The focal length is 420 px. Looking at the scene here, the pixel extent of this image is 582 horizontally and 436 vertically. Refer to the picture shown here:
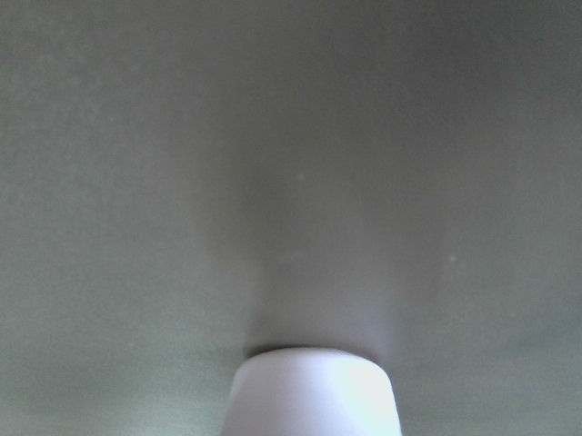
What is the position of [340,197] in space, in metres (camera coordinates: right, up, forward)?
(0.009, 0.004, 0.079)

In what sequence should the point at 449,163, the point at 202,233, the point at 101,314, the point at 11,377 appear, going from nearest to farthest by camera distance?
the point at 449,163 → the point at 202,233 → the point at 101,314 → the point at 11,377

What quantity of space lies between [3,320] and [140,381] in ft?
0.232

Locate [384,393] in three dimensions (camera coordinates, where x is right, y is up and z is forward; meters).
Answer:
(0.030, -0.056, 0.136)

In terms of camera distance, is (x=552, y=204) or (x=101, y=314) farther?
(x=101, y=314)

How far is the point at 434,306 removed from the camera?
11.4cm

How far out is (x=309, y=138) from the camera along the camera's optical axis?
0.068 metres

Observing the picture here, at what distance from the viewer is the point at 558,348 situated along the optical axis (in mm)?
134

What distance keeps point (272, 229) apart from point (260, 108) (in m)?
0.031

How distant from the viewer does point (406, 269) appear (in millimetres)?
99

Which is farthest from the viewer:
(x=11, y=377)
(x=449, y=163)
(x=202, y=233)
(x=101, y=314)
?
(x=11, y=377)

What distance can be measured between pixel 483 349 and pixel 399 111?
105 mm

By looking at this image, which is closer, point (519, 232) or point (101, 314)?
point (519, 232)

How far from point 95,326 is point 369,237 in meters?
0.099

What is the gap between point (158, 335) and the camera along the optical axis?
0.465 ft

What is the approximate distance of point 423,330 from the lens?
0.417 ft

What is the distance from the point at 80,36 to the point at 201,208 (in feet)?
0.122

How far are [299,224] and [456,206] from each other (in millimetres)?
31

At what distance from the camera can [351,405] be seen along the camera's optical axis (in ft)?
0.406

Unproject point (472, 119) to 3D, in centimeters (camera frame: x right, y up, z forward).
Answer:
(2.7, 1.5, 6.3)

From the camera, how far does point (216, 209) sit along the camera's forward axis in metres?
0.084

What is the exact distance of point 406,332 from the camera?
0.129m

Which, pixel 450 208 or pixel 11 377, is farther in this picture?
pixel 11 377
